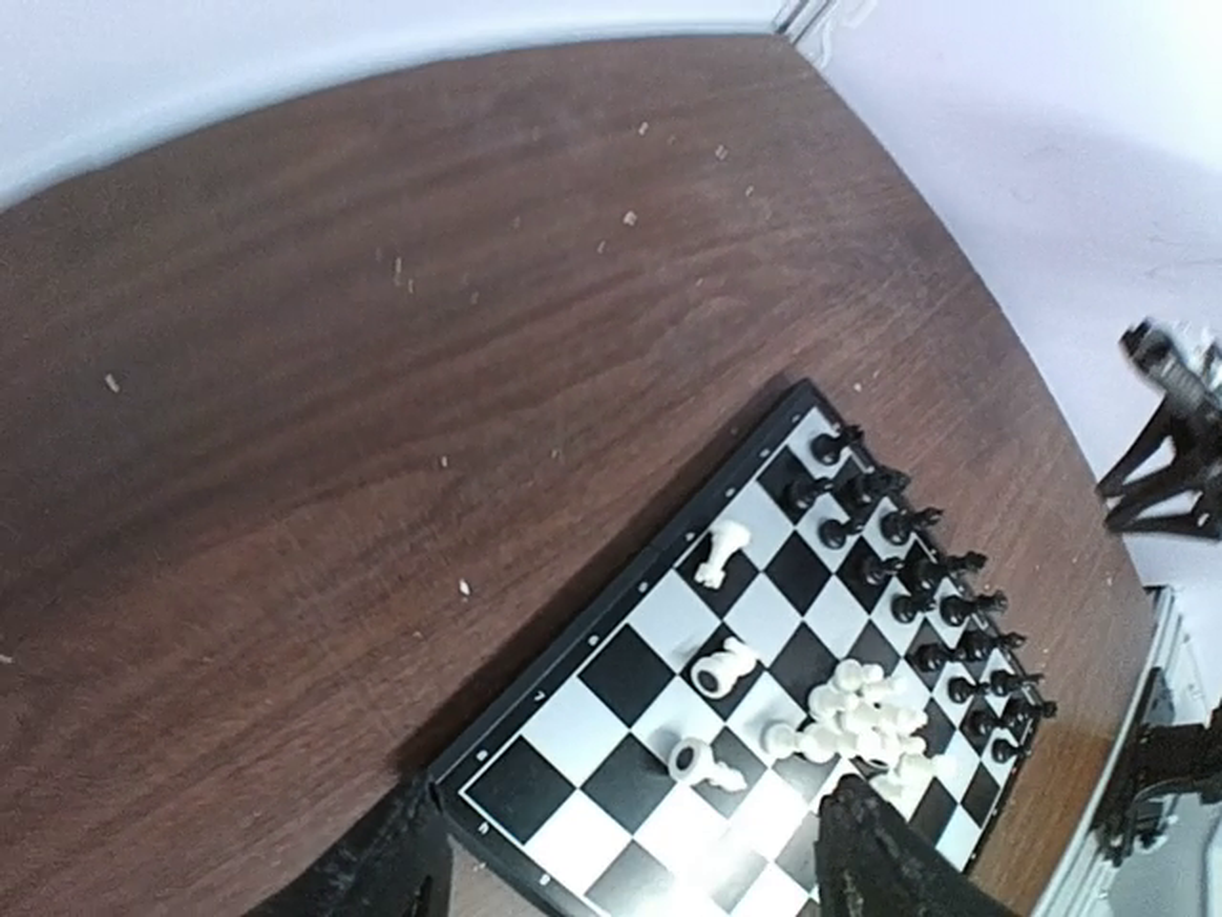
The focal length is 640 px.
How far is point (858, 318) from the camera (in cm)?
40.3
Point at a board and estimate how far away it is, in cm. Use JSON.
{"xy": [558, 788], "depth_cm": 22.5}
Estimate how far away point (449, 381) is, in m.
0.274
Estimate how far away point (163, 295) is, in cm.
22.8
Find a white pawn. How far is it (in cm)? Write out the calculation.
Pixel: (732, 535)
Edges: (711, 587), (734, 522)
Size in pixels = sqrt((734 - 711)^2 + (587 - 522)^2) = 69 px
Real size: about 2.9 cm
Depth = focal length * real size / size in pixels = 640 * 2.9 / 69 = 26.9 cm
